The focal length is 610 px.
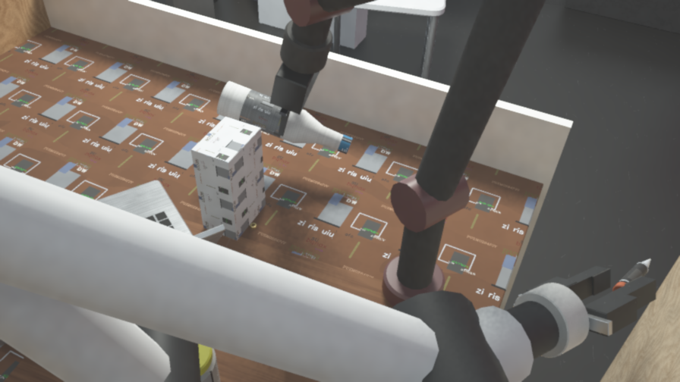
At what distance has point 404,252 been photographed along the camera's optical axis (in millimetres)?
845

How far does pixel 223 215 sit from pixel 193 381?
0.409m

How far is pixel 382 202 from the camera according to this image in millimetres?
1062

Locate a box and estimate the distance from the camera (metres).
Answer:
[230, 176], 0.890 metres

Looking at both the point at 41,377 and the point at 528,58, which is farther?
the point at 528,58

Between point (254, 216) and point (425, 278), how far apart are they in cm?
31.3

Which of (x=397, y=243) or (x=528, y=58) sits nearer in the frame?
(x=397, y=243)

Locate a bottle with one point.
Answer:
(270, 120)

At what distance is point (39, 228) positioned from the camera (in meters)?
0.369

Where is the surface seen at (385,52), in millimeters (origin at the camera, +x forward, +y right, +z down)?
(2694, 199, -610)

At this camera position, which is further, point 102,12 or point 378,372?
point 102,12

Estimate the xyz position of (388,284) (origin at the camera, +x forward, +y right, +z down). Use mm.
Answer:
(888, 70, 136)

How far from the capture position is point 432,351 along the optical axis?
0.460 metres

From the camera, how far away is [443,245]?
3.258ft

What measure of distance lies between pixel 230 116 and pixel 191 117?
217 mm

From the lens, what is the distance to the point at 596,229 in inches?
76.47

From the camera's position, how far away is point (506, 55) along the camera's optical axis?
58.0cm

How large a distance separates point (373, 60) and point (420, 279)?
190.8cm

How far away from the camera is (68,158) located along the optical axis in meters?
1.115
